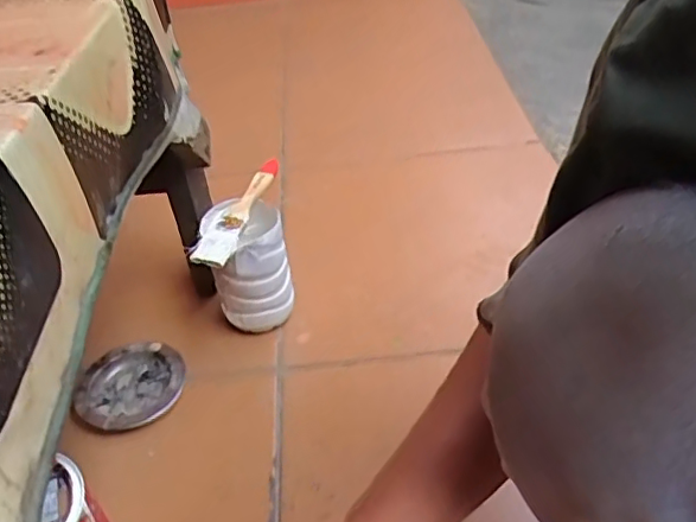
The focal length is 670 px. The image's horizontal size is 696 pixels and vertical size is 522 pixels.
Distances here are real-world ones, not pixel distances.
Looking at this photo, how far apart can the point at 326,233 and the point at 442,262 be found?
165 millimetres

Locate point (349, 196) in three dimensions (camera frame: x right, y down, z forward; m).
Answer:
(0.002, -0.096, 0.992)

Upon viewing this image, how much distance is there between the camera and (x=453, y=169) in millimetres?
1041

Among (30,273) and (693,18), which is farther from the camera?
(30,273)

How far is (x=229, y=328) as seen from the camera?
0.752 metres

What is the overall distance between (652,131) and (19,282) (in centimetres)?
29.5

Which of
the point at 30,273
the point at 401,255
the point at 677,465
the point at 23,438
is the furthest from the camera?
the point at 401,255

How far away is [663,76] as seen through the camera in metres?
0.227

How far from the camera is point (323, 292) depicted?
2.624ft

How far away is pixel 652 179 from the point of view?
0.228m

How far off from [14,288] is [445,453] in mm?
242

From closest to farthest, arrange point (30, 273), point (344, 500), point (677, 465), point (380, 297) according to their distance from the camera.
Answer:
point (677, 465) → point (30, 273) → point (344, 500) → point (380, 297)

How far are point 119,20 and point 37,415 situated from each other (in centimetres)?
34.6

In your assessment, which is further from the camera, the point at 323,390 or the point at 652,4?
the point at 323,390

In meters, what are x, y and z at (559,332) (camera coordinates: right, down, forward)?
(0.066, 0.023, 0.212)

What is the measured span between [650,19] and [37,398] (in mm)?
317

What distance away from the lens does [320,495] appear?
59.9cm

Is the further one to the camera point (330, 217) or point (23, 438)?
point (330, 217)

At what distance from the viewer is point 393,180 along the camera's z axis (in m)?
1.017

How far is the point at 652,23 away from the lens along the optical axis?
0.235 m

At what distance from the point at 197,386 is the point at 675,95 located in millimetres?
569

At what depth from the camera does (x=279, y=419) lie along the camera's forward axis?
660 mm

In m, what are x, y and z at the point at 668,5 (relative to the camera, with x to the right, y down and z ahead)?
(0.110, -0.088, 0.233)
